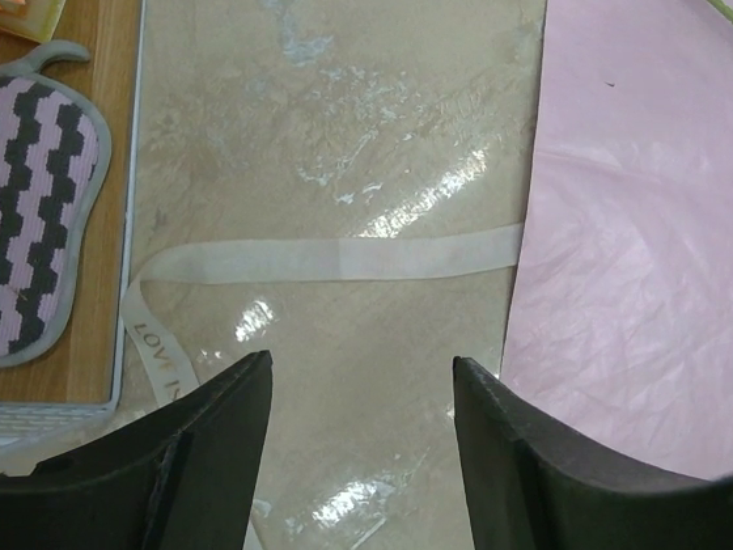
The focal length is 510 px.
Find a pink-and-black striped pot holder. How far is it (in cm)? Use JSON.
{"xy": [21, 214], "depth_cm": 25.6}
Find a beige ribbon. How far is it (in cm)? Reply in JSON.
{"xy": [343, 258], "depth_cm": 30.4}
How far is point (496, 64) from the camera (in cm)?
32.4
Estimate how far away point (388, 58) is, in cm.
31.6
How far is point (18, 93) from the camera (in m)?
0.259
